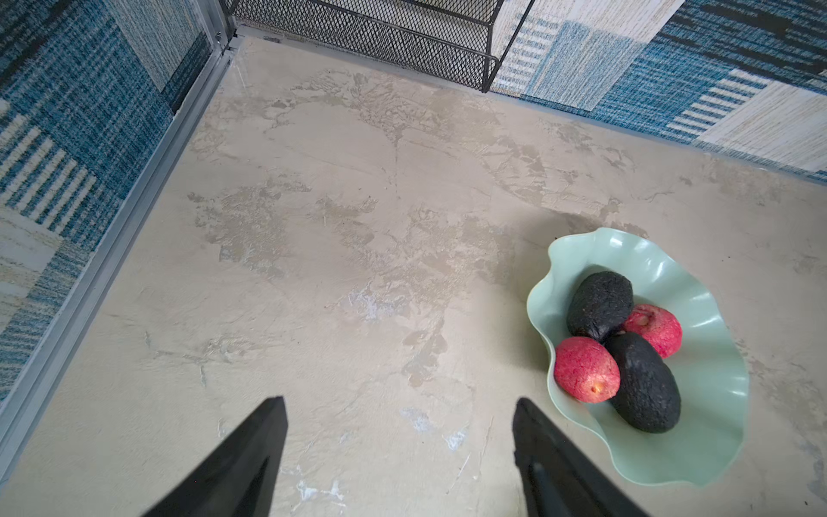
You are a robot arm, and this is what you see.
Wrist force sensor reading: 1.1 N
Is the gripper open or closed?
The gripper is open, with a wide gap between its two fingers.

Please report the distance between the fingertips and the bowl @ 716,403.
It's 0.385 m.

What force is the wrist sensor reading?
The wrist force sensor reads 1.1 N.

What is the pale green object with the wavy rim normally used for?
Holding or serving food

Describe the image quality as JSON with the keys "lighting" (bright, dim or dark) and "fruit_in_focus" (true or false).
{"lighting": "bright", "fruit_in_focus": true}

